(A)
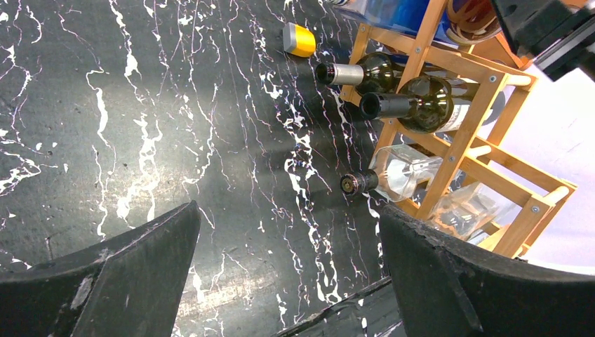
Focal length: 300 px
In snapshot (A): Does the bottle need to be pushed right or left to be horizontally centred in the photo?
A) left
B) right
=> A) left
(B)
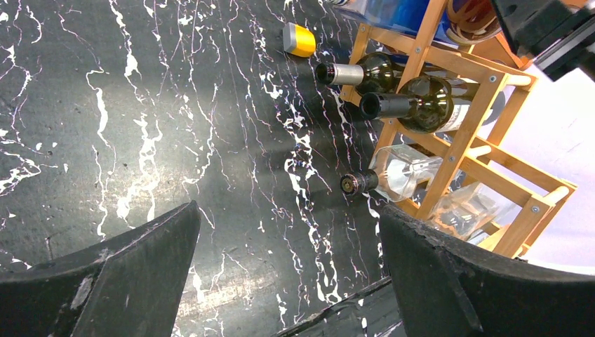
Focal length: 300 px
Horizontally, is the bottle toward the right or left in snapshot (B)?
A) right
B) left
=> A) right
